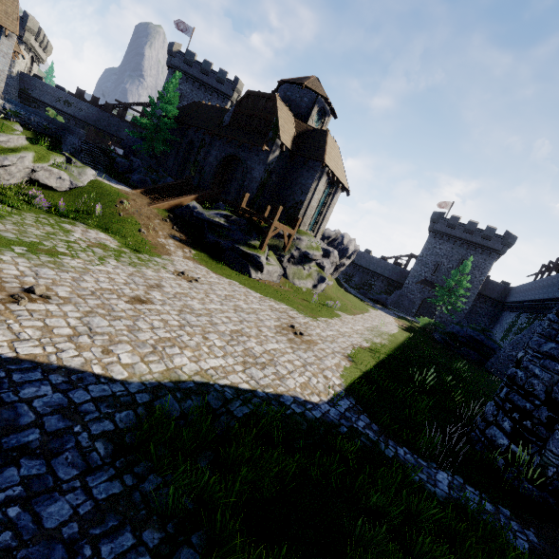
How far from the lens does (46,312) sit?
6213mm

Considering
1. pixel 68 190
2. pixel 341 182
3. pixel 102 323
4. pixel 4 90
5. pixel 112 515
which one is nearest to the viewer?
pixel 112 515

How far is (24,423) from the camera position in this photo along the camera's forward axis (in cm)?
392

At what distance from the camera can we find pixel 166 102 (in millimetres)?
30143

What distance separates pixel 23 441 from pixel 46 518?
1050 millimetres

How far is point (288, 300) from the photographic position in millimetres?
17884

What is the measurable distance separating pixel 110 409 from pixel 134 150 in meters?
32.8

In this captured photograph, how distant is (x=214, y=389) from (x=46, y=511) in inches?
134

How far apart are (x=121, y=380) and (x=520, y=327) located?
38.5 metres

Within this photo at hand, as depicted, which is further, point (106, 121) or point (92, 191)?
point (106, 121)

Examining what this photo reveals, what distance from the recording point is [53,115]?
29.0 metres

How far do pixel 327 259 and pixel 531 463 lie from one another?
2011 cm

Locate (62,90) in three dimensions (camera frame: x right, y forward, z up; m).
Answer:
(-34.45, 48.09, 29.90)

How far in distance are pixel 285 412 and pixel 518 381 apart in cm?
799

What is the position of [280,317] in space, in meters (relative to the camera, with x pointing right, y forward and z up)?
(0.04, 13.54, -1.70)

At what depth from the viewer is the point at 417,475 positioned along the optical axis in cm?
703

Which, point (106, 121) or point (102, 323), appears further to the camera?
point (106, 121)

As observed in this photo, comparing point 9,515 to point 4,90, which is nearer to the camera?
point 9,515

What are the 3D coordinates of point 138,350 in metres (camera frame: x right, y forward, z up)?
(-2.98, 6.36, -1.50)

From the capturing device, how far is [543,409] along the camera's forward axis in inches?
338

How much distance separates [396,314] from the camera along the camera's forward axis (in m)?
38.9

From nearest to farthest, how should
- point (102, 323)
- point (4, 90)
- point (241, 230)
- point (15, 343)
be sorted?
point (15, 343) → point (102, 323) → point (241, 230) → point (4, 90)

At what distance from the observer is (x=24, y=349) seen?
5.01 m
